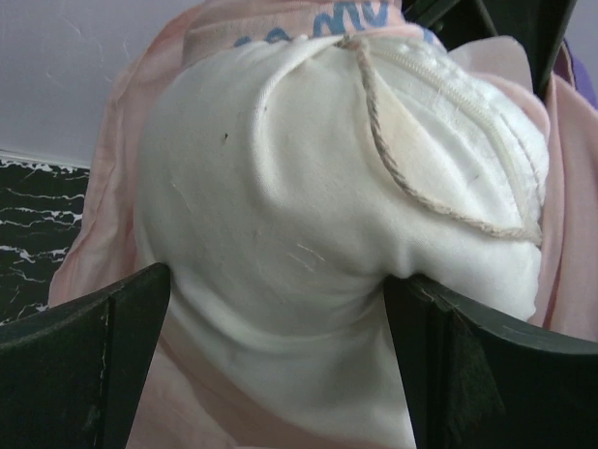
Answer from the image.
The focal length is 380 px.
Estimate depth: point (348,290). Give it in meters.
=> roughly 0.126 meters
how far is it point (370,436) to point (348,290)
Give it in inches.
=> roughly 2.2 inches
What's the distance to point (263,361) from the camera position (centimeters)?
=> roughly 13.9 centimeters
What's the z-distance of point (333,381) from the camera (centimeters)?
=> roughly 14.0 centimeters
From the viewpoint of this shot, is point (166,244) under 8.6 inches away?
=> yes
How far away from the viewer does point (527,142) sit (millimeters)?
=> roughly 127 millimeters
